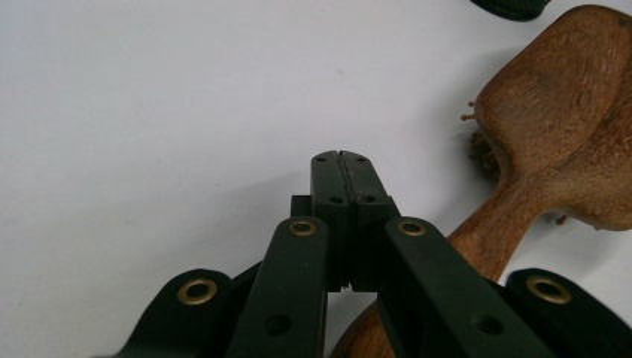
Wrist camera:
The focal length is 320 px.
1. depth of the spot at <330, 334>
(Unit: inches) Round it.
It's 4 in away.
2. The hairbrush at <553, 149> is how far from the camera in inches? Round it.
Around 5 in.
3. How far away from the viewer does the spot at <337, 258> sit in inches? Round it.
It's about 3 in away.
